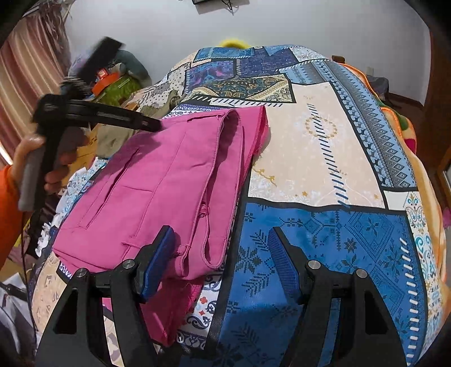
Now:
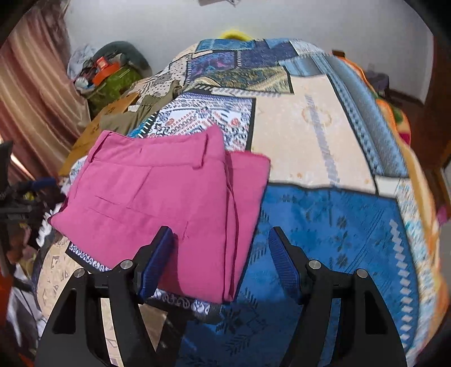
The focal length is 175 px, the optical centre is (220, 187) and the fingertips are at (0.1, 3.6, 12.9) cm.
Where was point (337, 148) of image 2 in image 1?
[344, 162]
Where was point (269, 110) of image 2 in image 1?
[270, 122]
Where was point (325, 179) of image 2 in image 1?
[332, 197]
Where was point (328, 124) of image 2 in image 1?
[333, 135]
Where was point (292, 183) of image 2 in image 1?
[297, 203]
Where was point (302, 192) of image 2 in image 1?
[308, 213]
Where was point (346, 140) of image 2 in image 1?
[353, 152]
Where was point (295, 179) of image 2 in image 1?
[300, 199]
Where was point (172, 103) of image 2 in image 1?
[169, 115]
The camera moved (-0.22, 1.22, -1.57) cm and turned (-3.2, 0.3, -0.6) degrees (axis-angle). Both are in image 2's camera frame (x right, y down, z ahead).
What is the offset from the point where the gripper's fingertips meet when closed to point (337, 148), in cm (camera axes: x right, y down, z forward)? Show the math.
In image 1: (344, 162)
Lens distortion: too large to triangulate
Depth ~ 19.5 cm
Right of the camera ~ 16.1 cm
Down from the camera ~ -5.3 cm
Offset = (right, down, depth) - fingertips = (16.1, -5.3, 19.5) - (0.1, 3.6, 12.9) = (16.0, -8.9, 6.6) cm
Between the fingers? no
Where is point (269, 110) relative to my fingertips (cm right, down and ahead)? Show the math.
In image 1: (270, 122)
Lens distortion: too large to triangulate
Depth ~ 26.5 cm
Right of the camera ~ 8.2 cm
Down from the camera ~ -12.8 cm
Offset = (right, down, depth) - fingertips = (8.2, -12.8, 26.5) - (0.1, 3.6, 12.9) = (8.1, -16.4, 13.6) cm
Between the fingers? no
